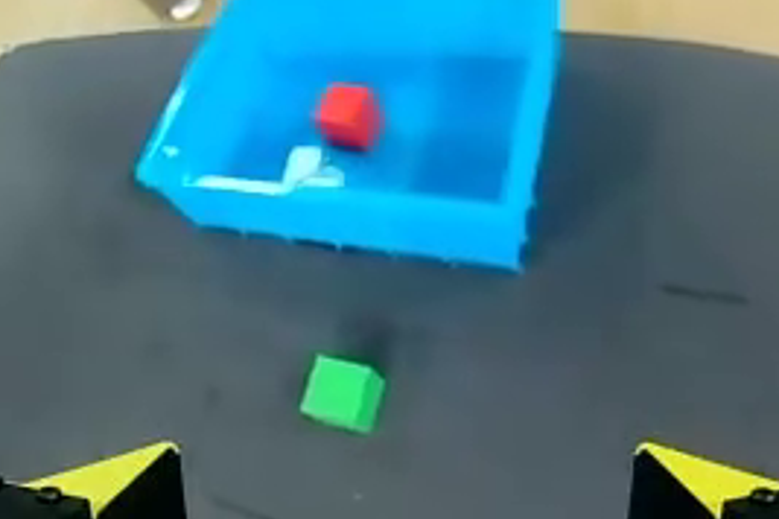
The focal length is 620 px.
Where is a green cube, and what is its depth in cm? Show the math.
Position in the image: (339, 392)
Opposite edges: (306, 385), (380, 403)
Size in the image = √((380 − 306)² + (403 − 385)²) = 76 px
Real size ≈ 3.8 cm
Depth = focal length × real size ÷ size in the image = 620 × 3.8 ÷ 76 = 31.0 cm
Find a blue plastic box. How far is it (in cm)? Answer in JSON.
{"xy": [450, 45], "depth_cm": 39.8}
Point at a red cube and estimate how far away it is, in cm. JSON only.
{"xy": [348, 118], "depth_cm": 36.9}
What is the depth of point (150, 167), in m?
0.335
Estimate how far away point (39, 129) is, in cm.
49.1
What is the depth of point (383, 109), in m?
0.405
